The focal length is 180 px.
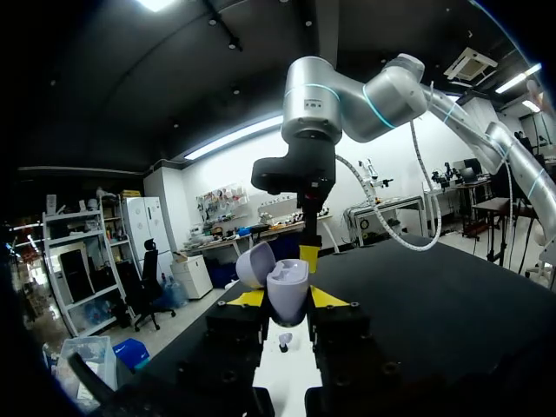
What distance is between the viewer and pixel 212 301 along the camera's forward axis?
7.252 ft

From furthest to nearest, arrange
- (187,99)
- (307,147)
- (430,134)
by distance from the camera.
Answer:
(430,134) → (187,99) → (307,147)

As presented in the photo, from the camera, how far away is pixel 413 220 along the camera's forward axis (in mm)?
2640

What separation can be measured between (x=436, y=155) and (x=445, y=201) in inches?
36.10

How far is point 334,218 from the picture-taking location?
9.794 ft

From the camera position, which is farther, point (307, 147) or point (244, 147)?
point (244, 147)

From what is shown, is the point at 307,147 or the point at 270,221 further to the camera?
the point at 270,221

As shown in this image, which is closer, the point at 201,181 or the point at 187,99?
the point at 187,99

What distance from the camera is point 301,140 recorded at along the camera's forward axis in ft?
0.754

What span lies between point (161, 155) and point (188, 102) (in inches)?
52.02

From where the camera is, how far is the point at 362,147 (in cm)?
285.4

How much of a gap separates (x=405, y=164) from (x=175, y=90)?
13.387 ft

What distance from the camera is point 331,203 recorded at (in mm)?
2998

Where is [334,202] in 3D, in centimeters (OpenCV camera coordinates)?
(72.0, -26.3, 299.0)

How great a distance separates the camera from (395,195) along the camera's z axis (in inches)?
108.10

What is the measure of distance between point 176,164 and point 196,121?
112.5 centimetres

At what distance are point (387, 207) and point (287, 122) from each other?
85.36 inches

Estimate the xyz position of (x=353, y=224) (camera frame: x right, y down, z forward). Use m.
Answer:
(0.824, 0.078, 2.328)

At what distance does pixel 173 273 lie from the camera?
2279 millimetres

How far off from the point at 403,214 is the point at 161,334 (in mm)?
3988

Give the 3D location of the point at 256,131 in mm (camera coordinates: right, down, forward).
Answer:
(-653, -1675, 3210)

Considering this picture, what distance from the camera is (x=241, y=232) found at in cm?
282.4

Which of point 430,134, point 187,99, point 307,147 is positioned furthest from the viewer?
point 430,134
